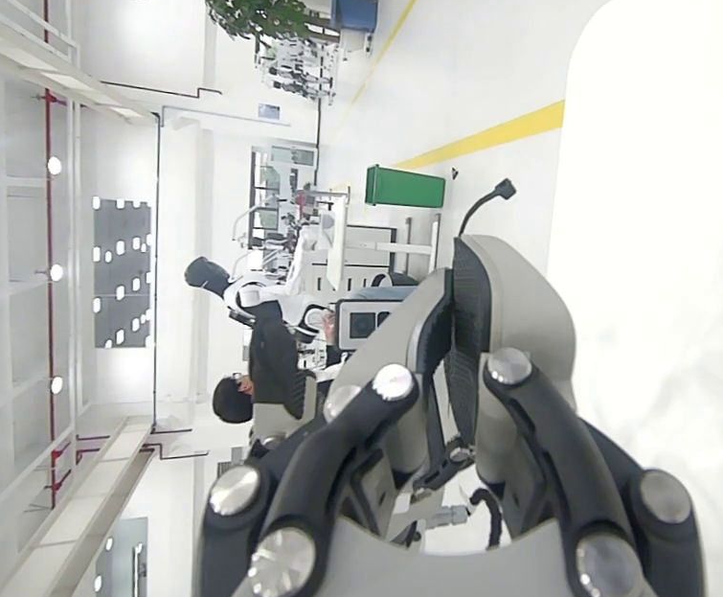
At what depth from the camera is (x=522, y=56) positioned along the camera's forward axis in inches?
66.40

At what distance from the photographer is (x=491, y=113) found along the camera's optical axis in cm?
197.0

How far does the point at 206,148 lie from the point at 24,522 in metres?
5.28

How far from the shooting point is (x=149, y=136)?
707.9cm

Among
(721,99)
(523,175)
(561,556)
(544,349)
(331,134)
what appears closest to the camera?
(561,556)

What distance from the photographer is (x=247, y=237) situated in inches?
276.18

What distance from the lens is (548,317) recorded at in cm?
9.5

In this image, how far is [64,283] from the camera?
6900 mm

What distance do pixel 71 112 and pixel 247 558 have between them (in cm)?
834.3

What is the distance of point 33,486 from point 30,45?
520.6 cm

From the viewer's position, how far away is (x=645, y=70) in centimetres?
29.1

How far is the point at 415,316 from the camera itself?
0.11m

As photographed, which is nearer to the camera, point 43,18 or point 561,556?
point 561,556

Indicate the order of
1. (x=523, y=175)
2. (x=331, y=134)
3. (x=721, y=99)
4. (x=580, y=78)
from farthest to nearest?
(x=331, y=134)
(x=523, y=175)
(x=580, y=78)
(x=721, y=99)

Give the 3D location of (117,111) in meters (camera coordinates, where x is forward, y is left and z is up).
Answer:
(6.987, 3.481, 2.812)

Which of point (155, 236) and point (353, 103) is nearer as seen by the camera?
point (353, 103)

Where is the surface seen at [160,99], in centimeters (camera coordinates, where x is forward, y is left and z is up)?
(688.4, 288.5, 301.3)

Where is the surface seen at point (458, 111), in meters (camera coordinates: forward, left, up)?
(2.410, -0.588, 1.126)

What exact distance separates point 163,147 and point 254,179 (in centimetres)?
134.6

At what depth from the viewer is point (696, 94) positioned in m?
0.24

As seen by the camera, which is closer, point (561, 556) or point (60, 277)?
point (561, 556)

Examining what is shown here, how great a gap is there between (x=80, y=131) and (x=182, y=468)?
5.18 m

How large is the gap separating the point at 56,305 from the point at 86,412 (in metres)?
1.65
